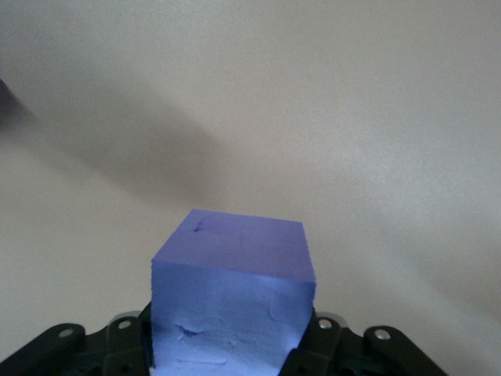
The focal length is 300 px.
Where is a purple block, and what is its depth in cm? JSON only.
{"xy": [233, 283], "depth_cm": 10.6}
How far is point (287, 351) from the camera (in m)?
0.112
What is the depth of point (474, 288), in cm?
31.3
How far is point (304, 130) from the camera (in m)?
0.258
